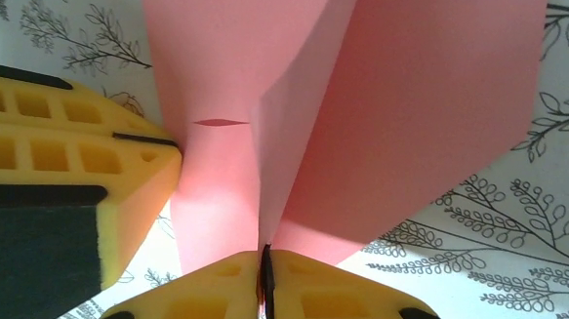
- measured fingertip distance to the pink paper at pixel [428, 98]: 6 centimetres
